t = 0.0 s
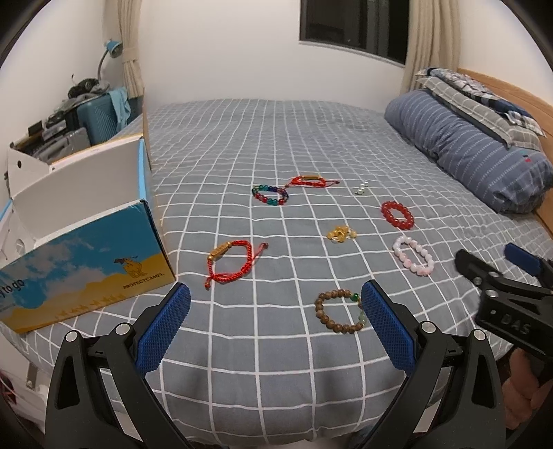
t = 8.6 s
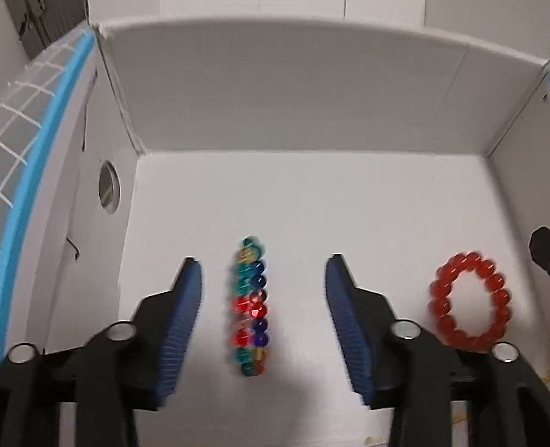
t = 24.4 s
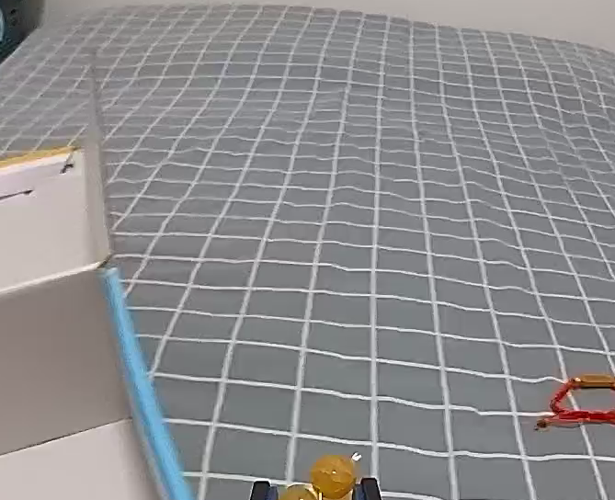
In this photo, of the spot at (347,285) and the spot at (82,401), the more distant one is the spot at (347,285).
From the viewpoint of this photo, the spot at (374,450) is 32 centimeters away.
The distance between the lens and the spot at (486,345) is 41 centimeters.
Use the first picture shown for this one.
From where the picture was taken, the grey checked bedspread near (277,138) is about 67 centimeters away.
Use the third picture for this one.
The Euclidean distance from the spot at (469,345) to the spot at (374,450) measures 13 centimeters.
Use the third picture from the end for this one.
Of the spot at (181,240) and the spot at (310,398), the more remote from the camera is the spot at (181,240).
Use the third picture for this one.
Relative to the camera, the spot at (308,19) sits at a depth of 102 centimeters.
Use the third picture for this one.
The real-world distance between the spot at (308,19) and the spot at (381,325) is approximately 78 centimeters.
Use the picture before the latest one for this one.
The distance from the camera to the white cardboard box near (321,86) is 21 centimeters.
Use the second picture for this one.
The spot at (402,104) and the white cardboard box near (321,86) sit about 7 centimeters from each other.
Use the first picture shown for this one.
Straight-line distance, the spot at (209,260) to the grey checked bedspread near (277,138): 55 centimeters.
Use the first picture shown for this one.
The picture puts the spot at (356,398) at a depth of 13 centimeters.
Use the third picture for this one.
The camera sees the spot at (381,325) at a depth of 42 centimeters.
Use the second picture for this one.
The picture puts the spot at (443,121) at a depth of 24 centimeters.
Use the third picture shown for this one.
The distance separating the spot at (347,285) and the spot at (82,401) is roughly 23 centimeters.
